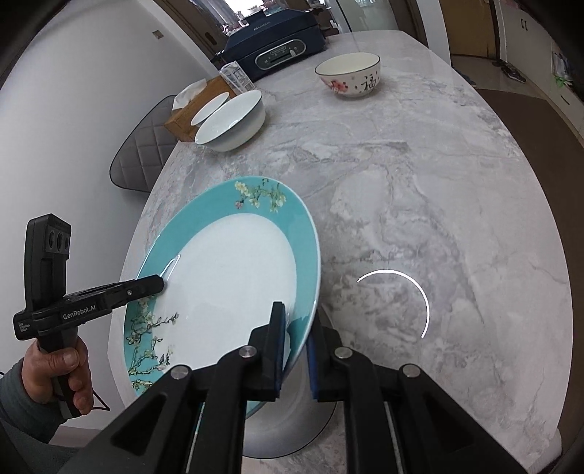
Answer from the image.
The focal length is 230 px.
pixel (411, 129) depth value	236 millimeters
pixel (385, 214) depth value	212 millimeters
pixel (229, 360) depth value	71 millimeters
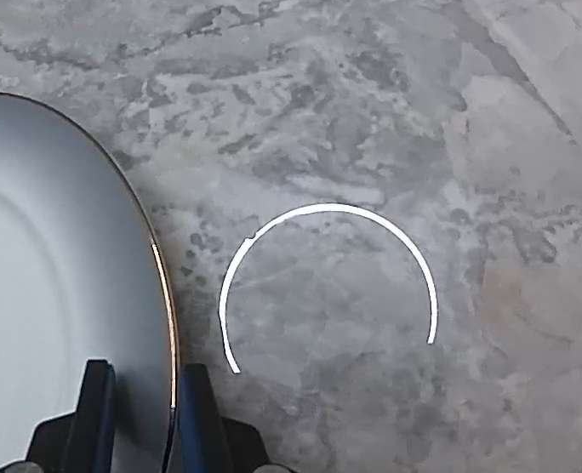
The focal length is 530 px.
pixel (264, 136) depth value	160 millimeters
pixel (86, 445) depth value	82 millimeters
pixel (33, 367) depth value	135 millimeters
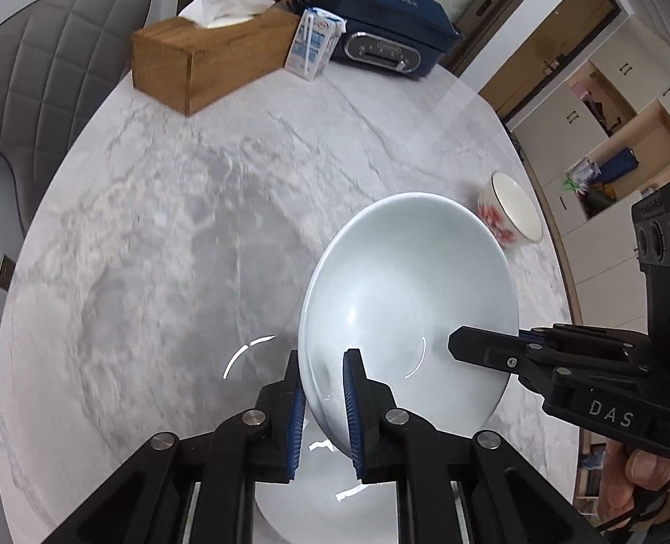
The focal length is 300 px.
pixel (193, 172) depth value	263 millimeters
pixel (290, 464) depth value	66 millimeters
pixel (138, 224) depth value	224 millimeters
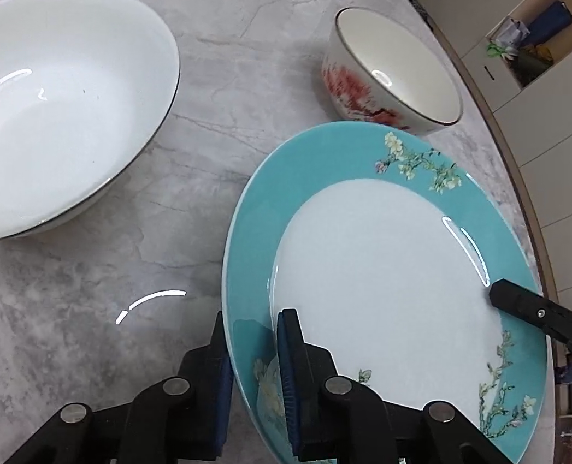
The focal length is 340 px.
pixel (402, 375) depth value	151 millimeters
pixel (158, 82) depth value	136 millimeters
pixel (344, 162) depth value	172 millimeters
